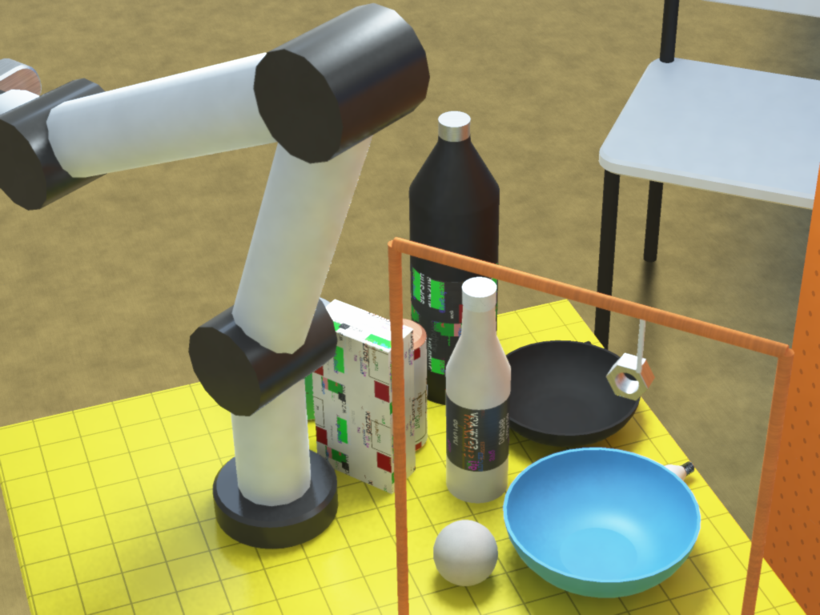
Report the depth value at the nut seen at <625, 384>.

Roughly 1.10 metres.

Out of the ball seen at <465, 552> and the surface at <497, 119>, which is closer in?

The ball seen at <465, 552>.

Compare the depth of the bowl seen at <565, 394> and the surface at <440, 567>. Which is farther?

The bowl seen at <565, 394>.

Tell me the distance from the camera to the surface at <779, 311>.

Roughly 3.28 metres.

